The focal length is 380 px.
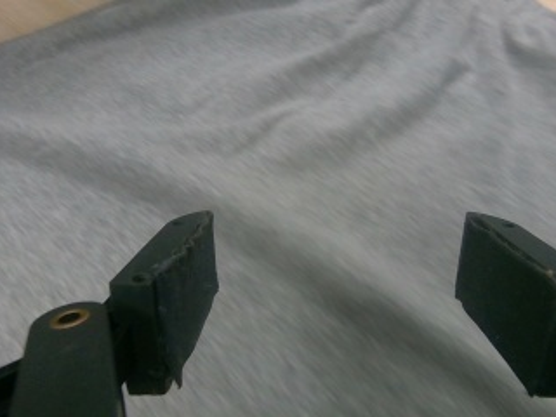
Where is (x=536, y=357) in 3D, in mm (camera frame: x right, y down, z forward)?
(48, 28, 67)

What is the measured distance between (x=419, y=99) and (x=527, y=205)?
7.5 cm

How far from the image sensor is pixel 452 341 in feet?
0.418

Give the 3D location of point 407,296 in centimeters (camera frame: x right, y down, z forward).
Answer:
(4.8, 3.3, 13.8)

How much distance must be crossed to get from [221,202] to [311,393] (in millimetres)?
88

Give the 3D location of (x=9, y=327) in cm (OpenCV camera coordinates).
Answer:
(-9.9, 4.4, 14.6)

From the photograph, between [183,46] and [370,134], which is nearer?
[370,134]

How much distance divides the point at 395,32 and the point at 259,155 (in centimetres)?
12.6

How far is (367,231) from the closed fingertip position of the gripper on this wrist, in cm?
4.8

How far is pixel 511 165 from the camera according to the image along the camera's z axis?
0.166 m

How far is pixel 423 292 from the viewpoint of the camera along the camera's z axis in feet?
0.453

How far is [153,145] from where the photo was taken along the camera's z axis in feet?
0.645

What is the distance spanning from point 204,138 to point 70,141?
70 mm

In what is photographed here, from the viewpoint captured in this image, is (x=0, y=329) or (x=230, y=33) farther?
(x=230, y=33)

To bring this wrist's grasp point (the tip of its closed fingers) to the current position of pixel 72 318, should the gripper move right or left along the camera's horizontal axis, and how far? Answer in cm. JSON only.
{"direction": "left", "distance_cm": 5.1}

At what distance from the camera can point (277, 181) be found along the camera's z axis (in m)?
0.174

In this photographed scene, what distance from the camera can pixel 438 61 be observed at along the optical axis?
8.26 inches

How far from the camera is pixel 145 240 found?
0.164 metres

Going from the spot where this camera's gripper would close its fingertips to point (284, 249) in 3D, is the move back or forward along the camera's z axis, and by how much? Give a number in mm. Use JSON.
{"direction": "forward", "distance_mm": 43}

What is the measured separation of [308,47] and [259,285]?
157 mm

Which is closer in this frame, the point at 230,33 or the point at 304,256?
the point at 304,256

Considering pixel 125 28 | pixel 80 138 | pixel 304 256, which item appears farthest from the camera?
pixel 125 28

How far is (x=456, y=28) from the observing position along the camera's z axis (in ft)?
0.745

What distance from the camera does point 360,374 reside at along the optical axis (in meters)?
0.124

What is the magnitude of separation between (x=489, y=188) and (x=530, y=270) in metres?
0.105

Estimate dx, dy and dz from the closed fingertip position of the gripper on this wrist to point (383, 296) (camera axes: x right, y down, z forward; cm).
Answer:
(2.3, 2.6, 2.7)

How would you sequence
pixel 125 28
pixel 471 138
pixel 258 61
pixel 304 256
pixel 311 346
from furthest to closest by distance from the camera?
pixel 125 28
pixel 258 61
pixel 471 138
pixel 304 256
pixel 311 346
